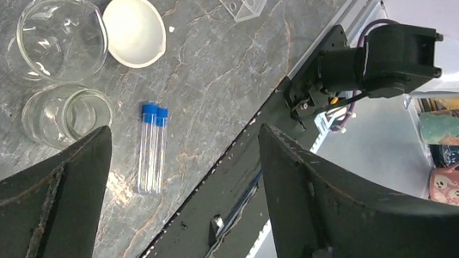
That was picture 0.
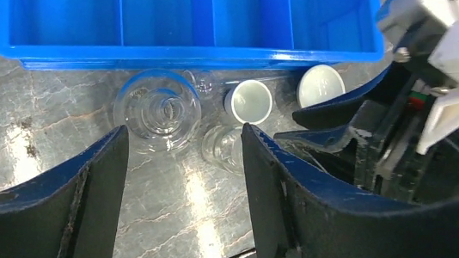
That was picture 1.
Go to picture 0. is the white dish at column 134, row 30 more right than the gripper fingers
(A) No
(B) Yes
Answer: A
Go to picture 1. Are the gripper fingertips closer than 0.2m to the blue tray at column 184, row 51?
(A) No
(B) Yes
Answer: B
